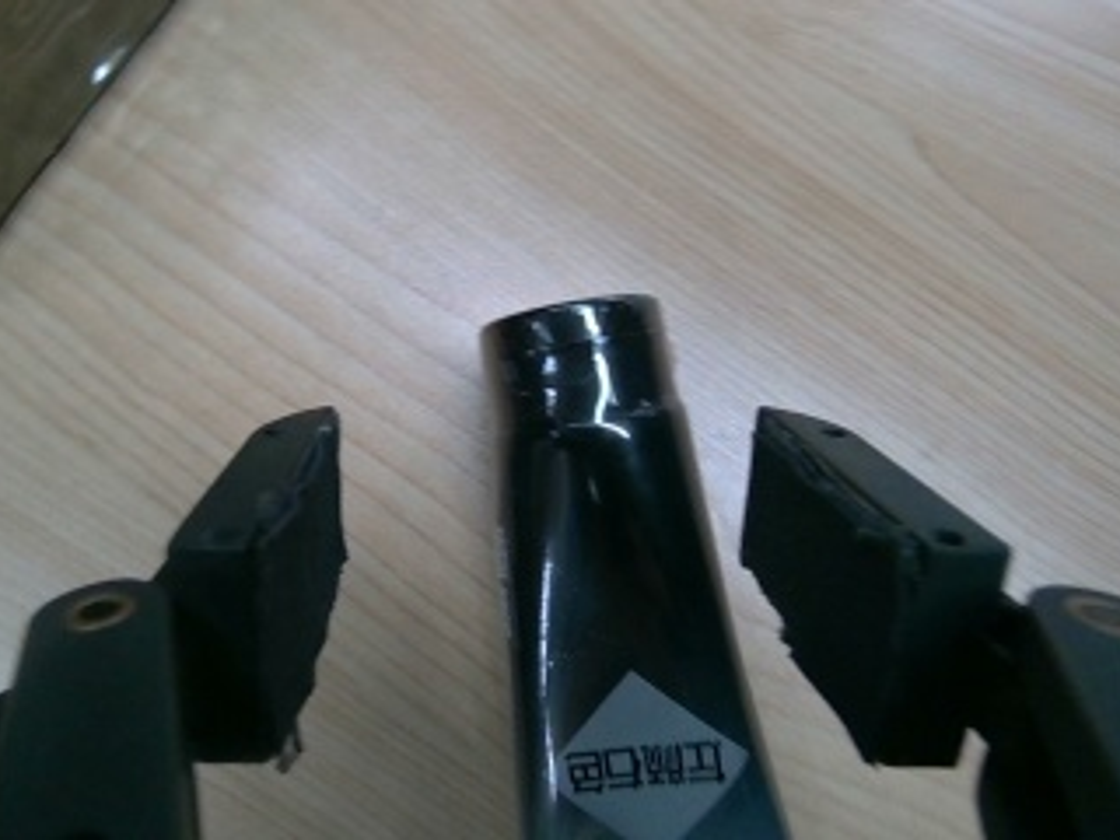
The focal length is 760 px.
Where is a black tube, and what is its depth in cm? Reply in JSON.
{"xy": [642, 747], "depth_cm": 14.1}
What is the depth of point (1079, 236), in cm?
17.9
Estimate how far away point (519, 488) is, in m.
0.148
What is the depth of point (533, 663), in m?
0.145
